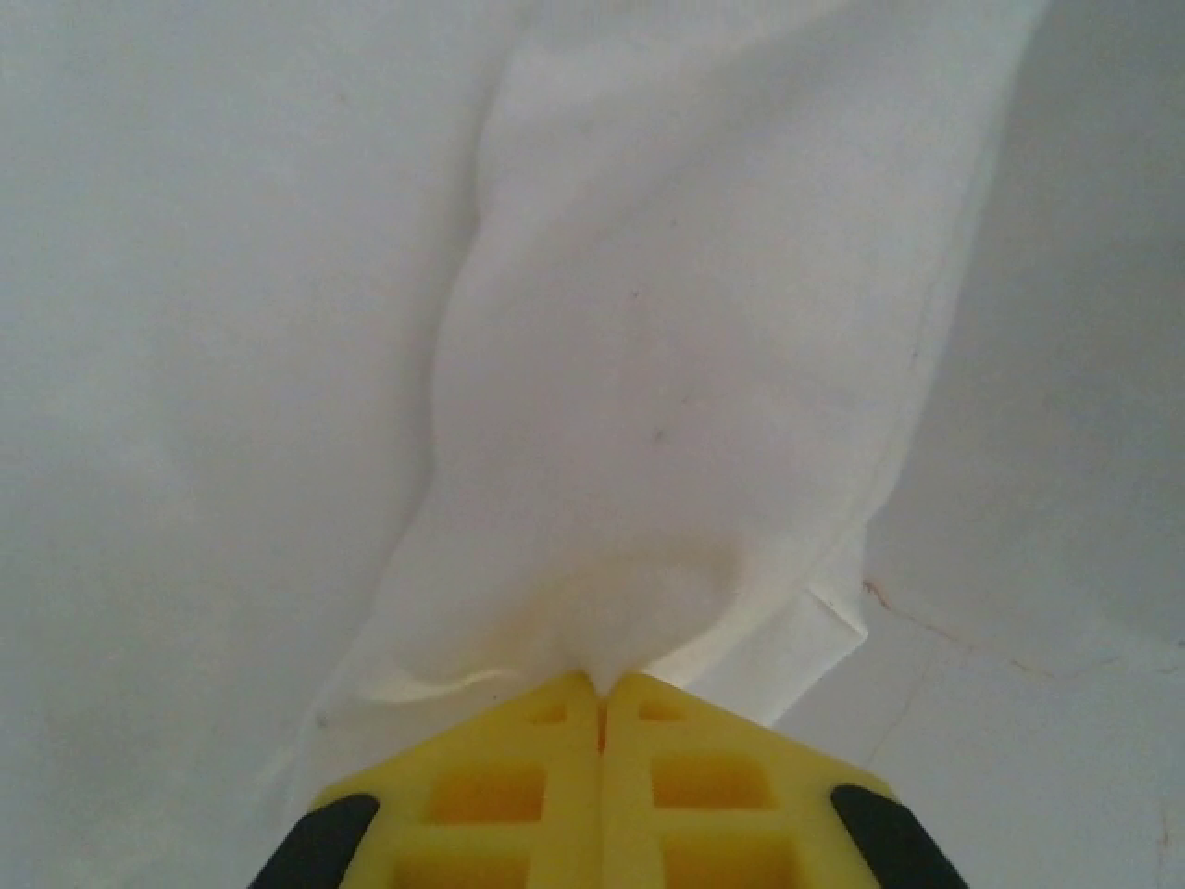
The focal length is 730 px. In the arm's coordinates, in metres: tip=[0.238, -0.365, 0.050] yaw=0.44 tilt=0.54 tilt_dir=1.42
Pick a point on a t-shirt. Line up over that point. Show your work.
T-shirt: at (686, 371)
Spot straight below the gripper: (577, 682)
Gap right in the picture ≈ 0.022 m
Gap up in the picture ≈ 0.046 m
Picture right, in the arm's axes = (cos(yaw), sin(yaw)) = (cos(0.44), sin(0.44)) = (0.905, 0.426)
Picture up, in the arm's axes = (-sin(yaw), cos(yaw)) = (-0.426, 0.905)
Move = gap right × picture right + gap up × picture up = 0.022 × (0.905, 0.426) + 0.046 × (-0.426, 0.905) = (0.000, 0.051) m
Target = tip + move = (0.238, -0.365) + (0.000, 0.051) = (0.238, -0.314) m
Length of the move = √(0.000² + 0.051²) = 0.051 m
Lined up before moving (within 0.02 m)? 0.051 ≥ 0.02, so no
